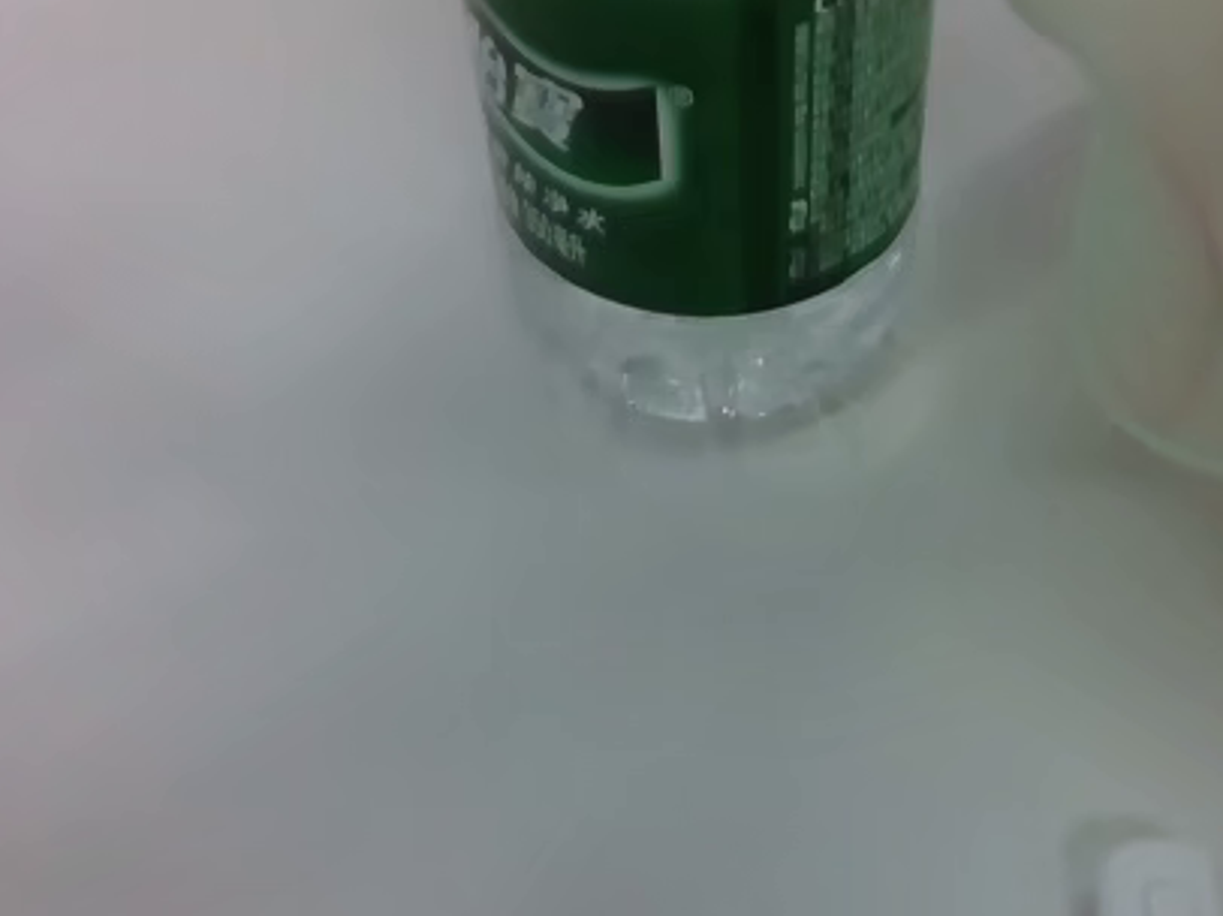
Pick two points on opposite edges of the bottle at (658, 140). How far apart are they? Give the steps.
Physical size ≈ 5.5 cm
Edges: (489, 140), (923, 140)
Size in pixels = 923 - 489 = 434 px
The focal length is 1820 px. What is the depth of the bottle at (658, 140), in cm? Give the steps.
Distance = focal length · physical size / size in pixels = 1820 · 5.5 / 434 = 23.1 cm
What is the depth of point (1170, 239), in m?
0.271
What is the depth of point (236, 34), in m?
0.308
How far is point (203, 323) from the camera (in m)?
0.273
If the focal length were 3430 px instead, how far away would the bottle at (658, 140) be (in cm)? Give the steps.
Distance = focal length · physical size / size in pixels = 3430 · 5.5 / 434 = 43.5 cm
